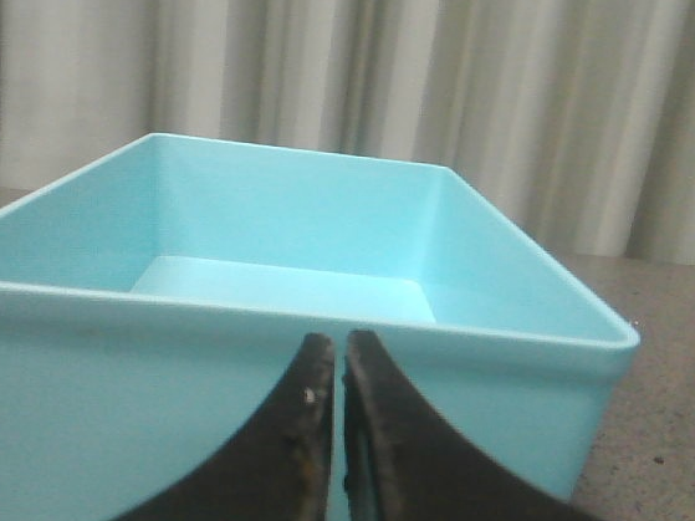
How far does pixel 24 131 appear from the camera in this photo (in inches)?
24.56

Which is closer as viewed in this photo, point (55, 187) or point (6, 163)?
point (55, 187)

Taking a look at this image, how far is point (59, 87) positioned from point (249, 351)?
52.7 centimetres

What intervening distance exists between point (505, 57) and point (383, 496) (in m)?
0.649

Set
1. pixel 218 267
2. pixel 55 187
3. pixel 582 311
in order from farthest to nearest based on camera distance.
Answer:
pixel 218 267
pixel 55 187
pixel 582 311

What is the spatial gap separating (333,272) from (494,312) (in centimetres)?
20.2

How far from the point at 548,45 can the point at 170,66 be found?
15.47 inches

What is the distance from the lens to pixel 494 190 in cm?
68.2

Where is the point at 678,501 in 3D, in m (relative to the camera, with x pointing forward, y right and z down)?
(0.297, 0.155, 0.113)

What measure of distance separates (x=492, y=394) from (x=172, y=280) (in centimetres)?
30.7

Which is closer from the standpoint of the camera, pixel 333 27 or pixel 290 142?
pixel 333 27

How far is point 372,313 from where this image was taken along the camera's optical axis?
444 mm

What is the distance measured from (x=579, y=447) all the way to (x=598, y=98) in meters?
0.538

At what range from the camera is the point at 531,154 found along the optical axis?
2.189 feet

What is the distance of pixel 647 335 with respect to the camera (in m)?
0.490

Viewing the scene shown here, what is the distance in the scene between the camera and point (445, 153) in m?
0.695

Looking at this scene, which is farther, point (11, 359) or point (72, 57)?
point (72, 57)

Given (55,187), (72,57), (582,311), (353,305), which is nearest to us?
(582,311)

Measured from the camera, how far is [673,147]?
68.2 cm

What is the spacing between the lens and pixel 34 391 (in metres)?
0.199

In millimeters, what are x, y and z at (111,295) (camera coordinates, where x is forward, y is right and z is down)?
(188, -72, 11)

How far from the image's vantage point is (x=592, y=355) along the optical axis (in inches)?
7.89

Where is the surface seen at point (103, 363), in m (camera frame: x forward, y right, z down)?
(0.196, -0.077, 0.033)
